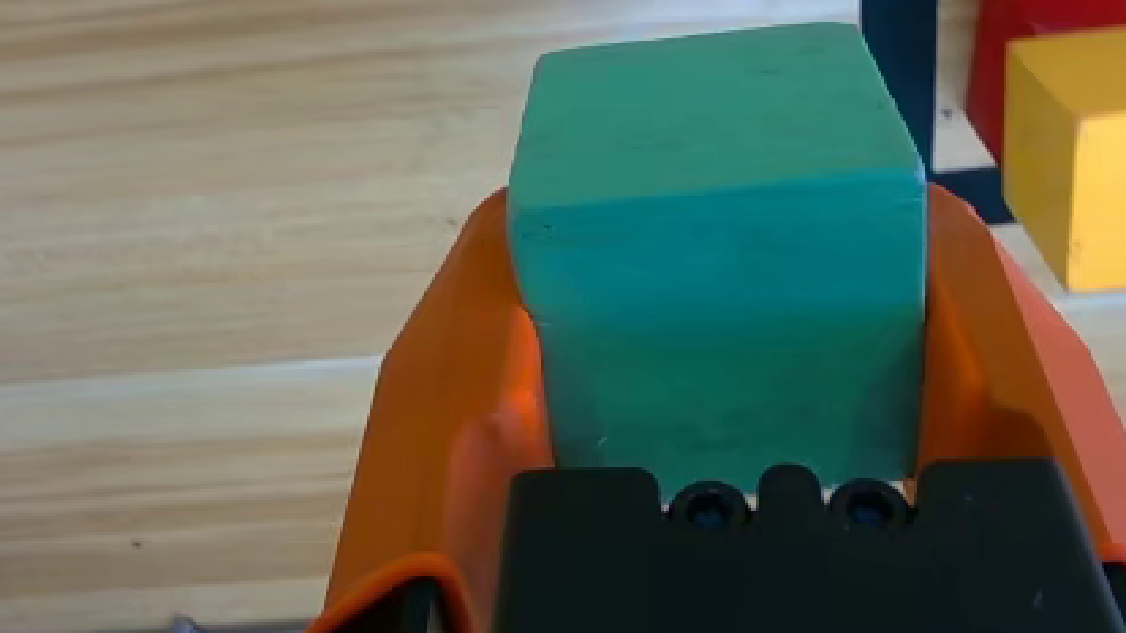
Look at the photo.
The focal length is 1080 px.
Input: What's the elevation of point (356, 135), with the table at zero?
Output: 0.0 inches.
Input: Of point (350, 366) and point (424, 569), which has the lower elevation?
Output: Point (350, 366).
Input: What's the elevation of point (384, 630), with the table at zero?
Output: 7.9 inches.
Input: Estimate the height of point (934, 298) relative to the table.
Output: 6.5 inches.
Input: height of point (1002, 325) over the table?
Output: 6.8 inches.
